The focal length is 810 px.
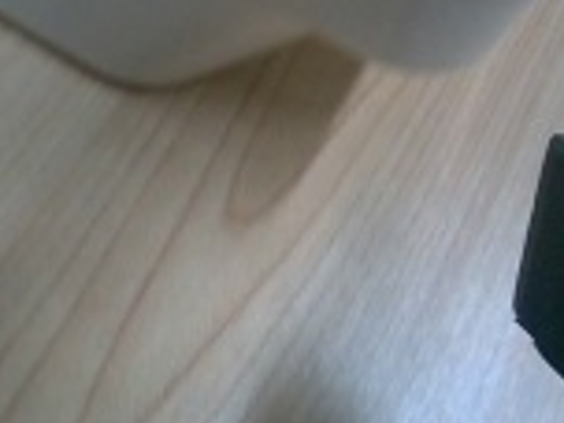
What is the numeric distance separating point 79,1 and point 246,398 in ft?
0.22

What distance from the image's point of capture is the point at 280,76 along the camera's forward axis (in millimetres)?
153

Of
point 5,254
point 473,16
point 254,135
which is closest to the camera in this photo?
point 473,16

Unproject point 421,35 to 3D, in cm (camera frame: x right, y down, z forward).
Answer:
(1.6, -2.2, 10.3)

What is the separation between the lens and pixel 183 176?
0.14 m

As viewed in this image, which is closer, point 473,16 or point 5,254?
point 473,16

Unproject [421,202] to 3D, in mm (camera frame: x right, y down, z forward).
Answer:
(23, -2, 148)

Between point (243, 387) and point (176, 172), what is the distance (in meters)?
0.04

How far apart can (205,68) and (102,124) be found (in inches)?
0.83

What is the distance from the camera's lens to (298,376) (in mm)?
127

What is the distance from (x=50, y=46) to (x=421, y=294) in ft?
0.25

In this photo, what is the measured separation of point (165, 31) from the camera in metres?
0.12

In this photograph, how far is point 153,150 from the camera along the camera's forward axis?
0.454 ft

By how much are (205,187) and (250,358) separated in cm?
2.9

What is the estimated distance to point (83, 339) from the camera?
12.0 centimetres

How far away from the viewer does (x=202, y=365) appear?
0.12 metres

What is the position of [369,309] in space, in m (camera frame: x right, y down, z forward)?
(0.013, 0.015, 0.136)

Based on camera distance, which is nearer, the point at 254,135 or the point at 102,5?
the point at 102,5

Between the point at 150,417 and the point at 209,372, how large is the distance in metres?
0.01

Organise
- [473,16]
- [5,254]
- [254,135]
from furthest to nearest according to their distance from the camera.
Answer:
[254,135] > [5,254] > [473,16]

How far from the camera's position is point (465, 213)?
0.15 meters

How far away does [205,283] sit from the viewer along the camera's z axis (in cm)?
13.0

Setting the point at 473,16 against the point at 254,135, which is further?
the point at 254,135
